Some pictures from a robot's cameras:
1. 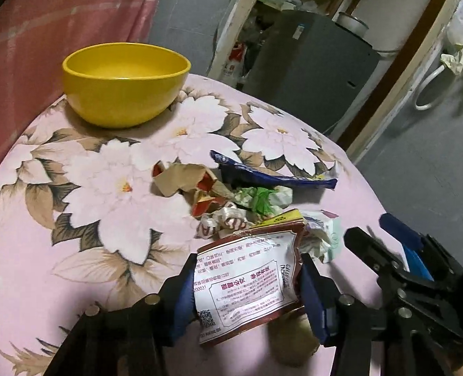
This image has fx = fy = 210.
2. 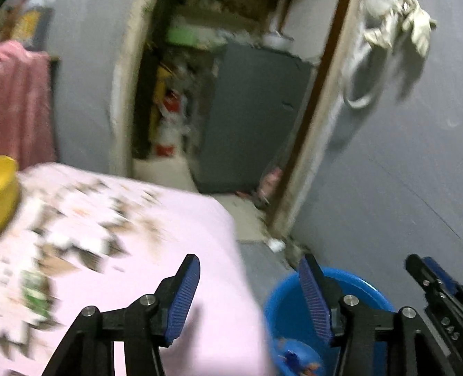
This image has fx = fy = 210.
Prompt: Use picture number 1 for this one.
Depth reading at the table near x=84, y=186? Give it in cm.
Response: Looks like 12.8cm.

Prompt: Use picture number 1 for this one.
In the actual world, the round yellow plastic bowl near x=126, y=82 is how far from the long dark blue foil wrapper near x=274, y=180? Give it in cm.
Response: roughly 14.4cm

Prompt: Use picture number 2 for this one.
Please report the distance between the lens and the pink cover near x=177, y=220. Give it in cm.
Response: Roughly 25.5cm from the viewpoint.

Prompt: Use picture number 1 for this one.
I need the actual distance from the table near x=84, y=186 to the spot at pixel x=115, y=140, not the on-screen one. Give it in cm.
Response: That's roughly 6.2cm.

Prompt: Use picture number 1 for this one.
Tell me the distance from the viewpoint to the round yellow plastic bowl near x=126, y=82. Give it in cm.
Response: 13.5cm.

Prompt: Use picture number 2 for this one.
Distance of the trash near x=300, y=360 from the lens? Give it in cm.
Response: I'd estimate 39.2cm.

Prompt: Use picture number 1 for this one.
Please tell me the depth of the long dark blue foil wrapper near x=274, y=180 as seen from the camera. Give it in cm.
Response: It's 17.0cm away.

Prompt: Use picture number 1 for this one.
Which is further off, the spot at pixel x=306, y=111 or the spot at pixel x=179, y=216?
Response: Probably the spot at pixel x=306, y=111.

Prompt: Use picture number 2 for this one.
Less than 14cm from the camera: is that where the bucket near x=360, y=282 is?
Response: no

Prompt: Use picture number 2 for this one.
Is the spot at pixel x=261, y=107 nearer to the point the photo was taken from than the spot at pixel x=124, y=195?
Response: no

